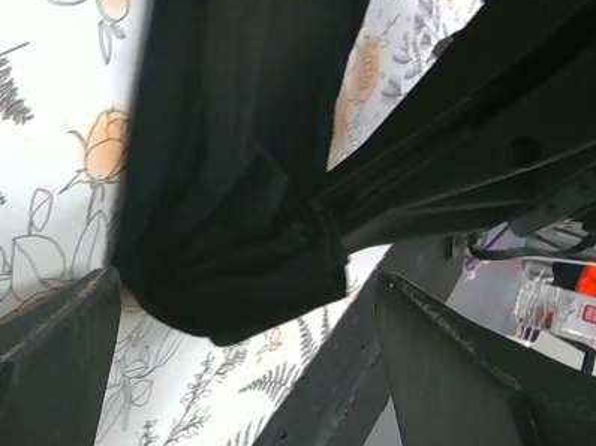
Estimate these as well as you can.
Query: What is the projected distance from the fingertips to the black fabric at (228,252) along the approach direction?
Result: Approx. 1.2 cm
